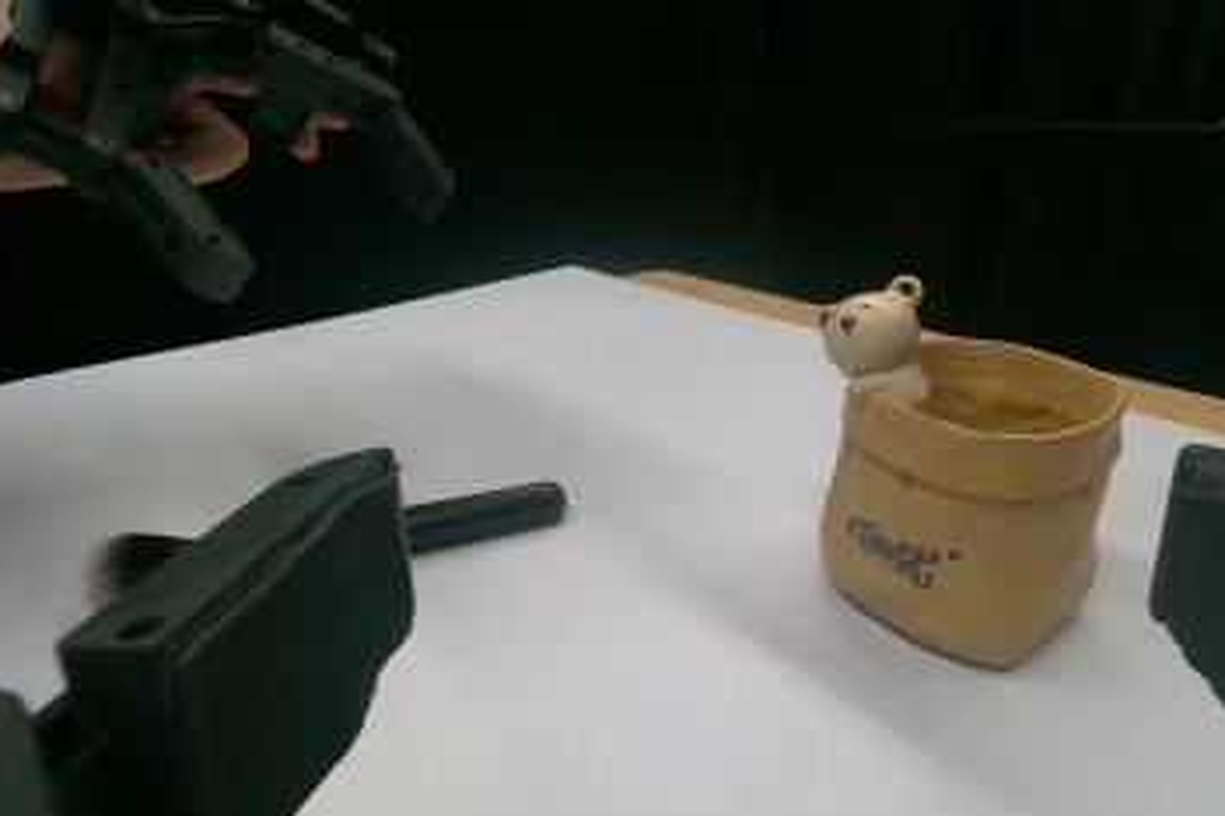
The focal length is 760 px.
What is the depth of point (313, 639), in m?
0.070
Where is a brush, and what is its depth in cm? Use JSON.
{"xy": [456, 520], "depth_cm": 29.3}
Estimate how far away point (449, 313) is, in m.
0.604
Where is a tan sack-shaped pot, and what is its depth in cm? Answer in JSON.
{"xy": [971, 471], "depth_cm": 19.8}
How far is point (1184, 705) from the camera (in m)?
0.207
